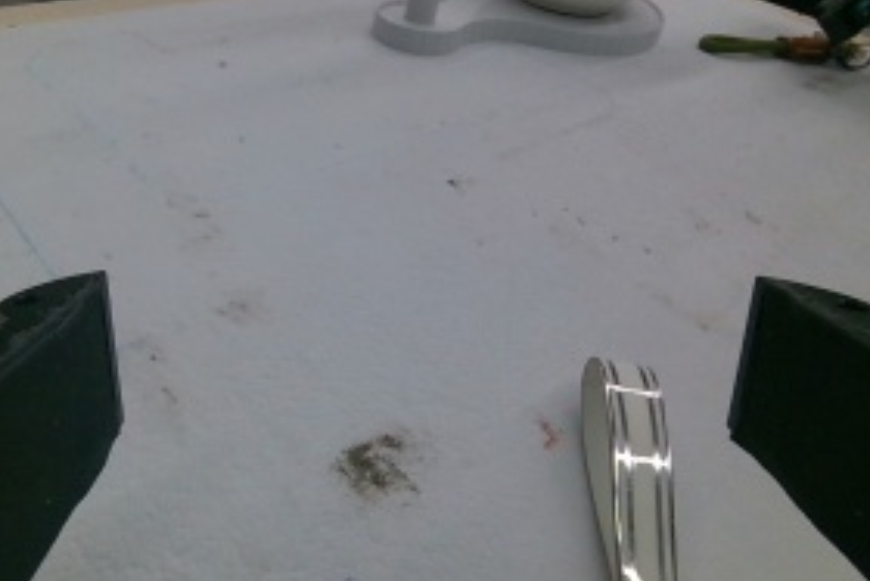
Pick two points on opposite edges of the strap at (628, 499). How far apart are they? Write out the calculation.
Actual span ~ 2.0 cm
Endpoints: (595, 504), (673, 494)
Apparent span = sqrt((673 - 595)**2 + (504 - 494)**2) = 79 px
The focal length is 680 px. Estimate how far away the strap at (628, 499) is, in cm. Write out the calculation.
Depth = focal length * actual span / apparent span = 680 * 2.0 / 79 = 17.2 cm
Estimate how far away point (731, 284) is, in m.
0.278
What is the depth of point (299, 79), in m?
0.376
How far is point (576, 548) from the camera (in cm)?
17.7
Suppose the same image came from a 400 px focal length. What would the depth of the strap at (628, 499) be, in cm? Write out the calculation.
Depth = focal length * actual span / apparent span = 400 * 2.0 / 79 = 10.1 cm
